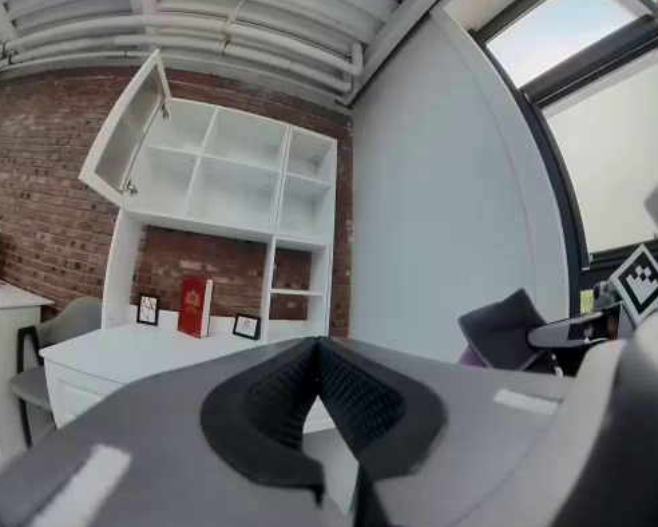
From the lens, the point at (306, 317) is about 49.9in away.
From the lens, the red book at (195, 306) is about 32.6in away.
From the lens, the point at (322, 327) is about 38.5in away.
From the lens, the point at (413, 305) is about 38.6in away.
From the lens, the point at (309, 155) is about 49.0in away.
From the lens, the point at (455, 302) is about 31.3in away.
